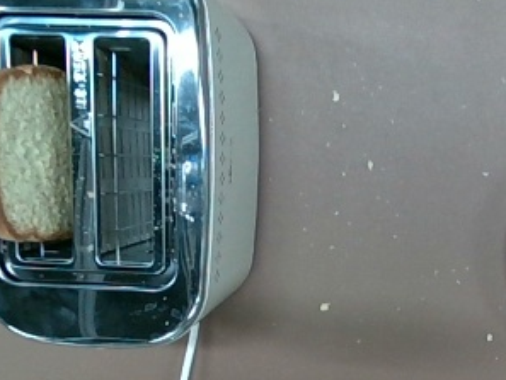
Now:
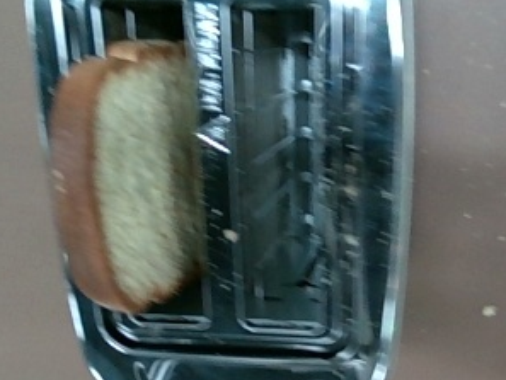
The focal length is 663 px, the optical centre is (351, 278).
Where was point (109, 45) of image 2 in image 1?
[15, 65]
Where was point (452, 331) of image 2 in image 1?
[297, 324]
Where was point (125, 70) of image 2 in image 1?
[22, 78]
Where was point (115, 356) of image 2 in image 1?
[3, 287]
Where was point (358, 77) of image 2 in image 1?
[175, 89]
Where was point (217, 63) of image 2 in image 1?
[85, 78]
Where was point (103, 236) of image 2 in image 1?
out of view
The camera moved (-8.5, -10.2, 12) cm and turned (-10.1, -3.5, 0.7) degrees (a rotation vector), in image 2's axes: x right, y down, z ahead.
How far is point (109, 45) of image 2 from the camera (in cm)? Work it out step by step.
In image 1: (15, 65)
Lens distortion: small
Corrected for the turn = (15, 65) rotated by (10.1, 3.5, -0.7) degrees = (38, -60)
Disparity in y = -60 - 45 = -105 px
Pixels from centre = -60 - 278 = -338 px
Depth = (focal length × move down - pixels from centre × move ahead) / disparity = (663 × (-10.2) - (-338) × 12) / (-105) = (-6762.6 - (-4056)) / (-105) = -2706.6 / (-105) = 25.8 cm
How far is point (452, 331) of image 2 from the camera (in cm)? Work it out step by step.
In image 1: (297, 324)
Lens distortion: small
Corrected for the turn = (297, 324) rotated by (10.1, 3.5, -0.7) degrees = (337, 207)
Disparity in y = 207 - 331 = -124 px
Pixels from centre = 207 - 278 = -71 px
Depth = (focal length × move down - pixels from centre × move ahead) / disparity = (663 × (-10.2) - (-71) × 12) / (-124) = (-6762.6 - (-852)) / (-124) = -5910.6 / (-124) = 47.7 cm
